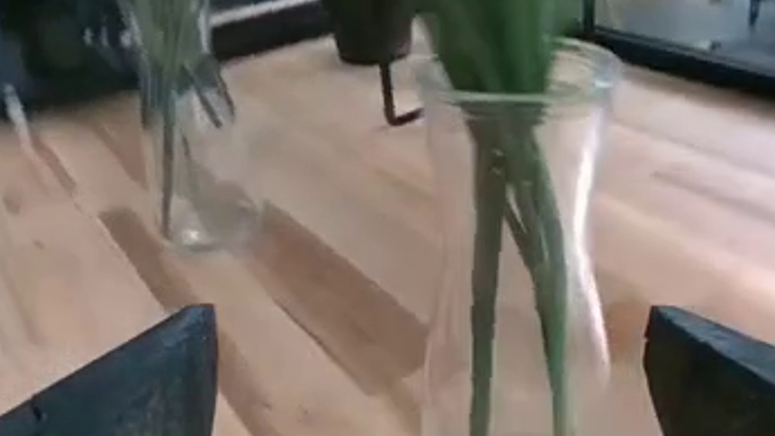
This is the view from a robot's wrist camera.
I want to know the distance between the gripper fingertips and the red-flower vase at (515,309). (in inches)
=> 3.1 in
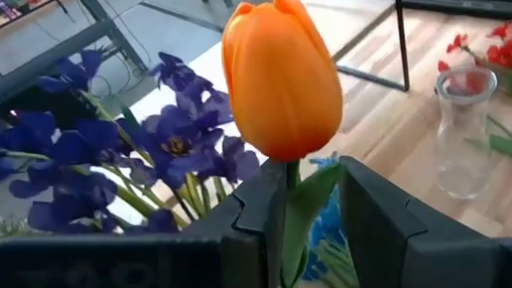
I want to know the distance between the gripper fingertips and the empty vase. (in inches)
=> 9.5 in
